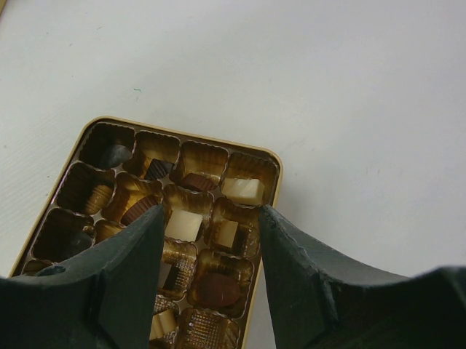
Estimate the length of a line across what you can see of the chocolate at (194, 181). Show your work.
Physical span ~ 3.1 cm
Opposite edges: (182, 178), (215, 188)
Apparent span = sqrt((215 - 182)**2 + (188 - 178)**2) = 34 px
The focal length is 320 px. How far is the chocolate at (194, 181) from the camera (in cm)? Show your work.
Depth = focal length * physical span / apparent span = 320 * 3.1 / 34 = 29.2 cm
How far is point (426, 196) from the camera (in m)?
0.293
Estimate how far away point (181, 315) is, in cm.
23.8
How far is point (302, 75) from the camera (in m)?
0.358
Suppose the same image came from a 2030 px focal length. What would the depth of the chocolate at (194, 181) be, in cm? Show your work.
Depth = focal length * physical span / apparent span = 2030 * 3.1 / 34 = 185.1 cm
